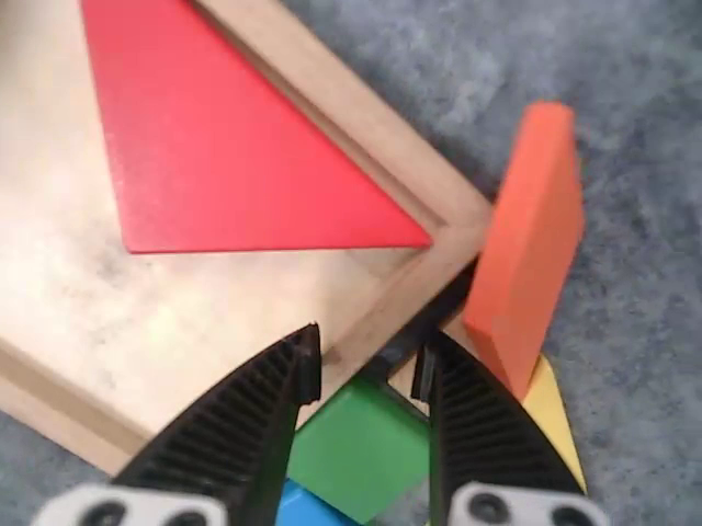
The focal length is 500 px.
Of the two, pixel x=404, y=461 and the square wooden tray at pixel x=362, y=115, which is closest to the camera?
The square wooden tray at pixel x=362, y=115.
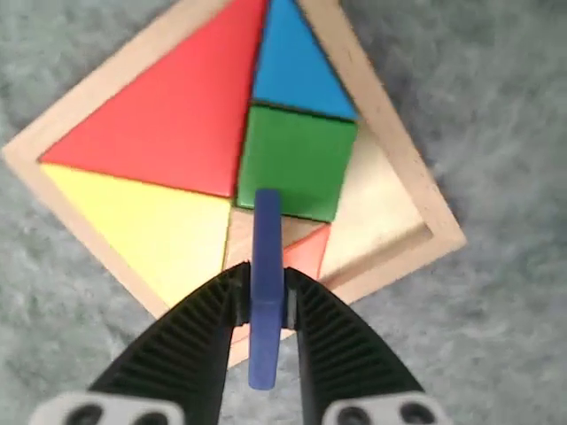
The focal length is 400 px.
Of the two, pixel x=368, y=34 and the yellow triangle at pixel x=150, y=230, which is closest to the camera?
Pixel x=368, y=34.
